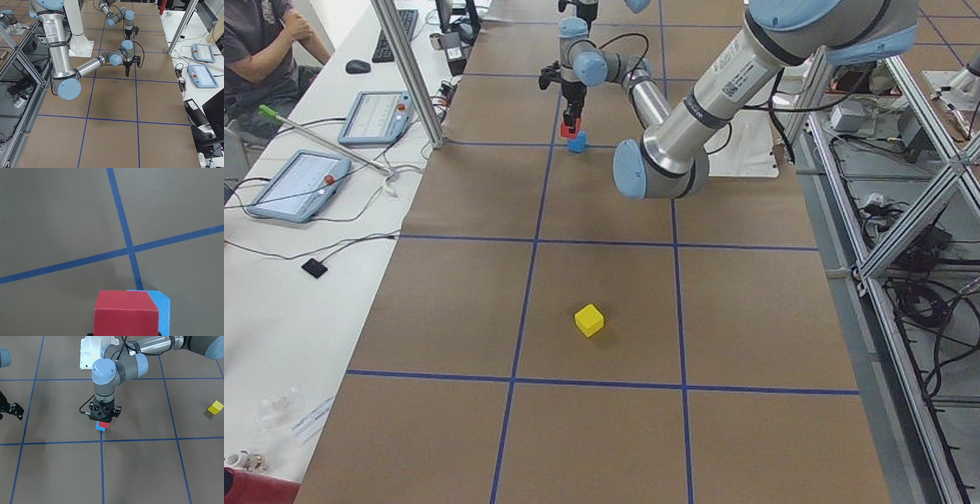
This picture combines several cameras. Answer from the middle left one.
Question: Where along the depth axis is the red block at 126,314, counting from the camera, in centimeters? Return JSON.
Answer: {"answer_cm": 12.7}

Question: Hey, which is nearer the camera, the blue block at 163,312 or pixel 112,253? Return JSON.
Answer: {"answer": "blue block at 163,312"}

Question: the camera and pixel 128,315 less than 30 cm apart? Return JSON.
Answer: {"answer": true}

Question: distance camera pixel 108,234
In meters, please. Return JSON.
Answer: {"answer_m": 0.245}

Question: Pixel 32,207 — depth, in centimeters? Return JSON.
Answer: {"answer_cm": 24.9}

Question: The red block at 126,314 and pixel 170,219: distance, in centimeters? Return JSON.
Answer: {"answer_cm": 16.9}

